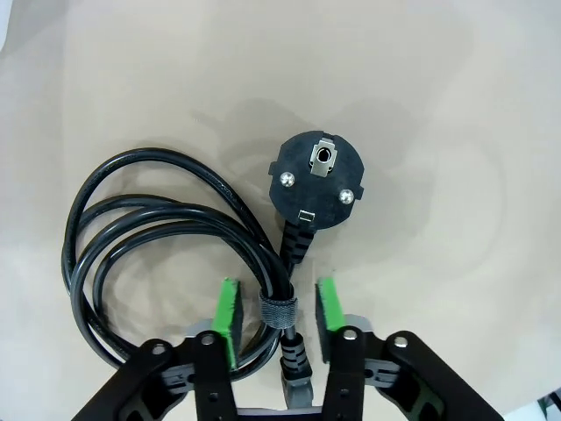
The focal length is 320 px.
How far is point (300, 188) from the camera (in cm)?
11.4
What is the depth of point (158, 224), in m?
0.14
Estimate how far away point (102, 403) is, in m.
0.07
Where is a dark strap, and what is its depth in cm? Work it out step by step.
Pixel: (278, 311)
Edges: (261, 310), (296, 313)
Size in the image = sqrt((296 - 261)^2 + (313 - 310)^2) = 35 px
True size: about 1.6 cm
Distance = focal length * true size / size in the image = 320 * 1.6 / 35 = 14.6 cm
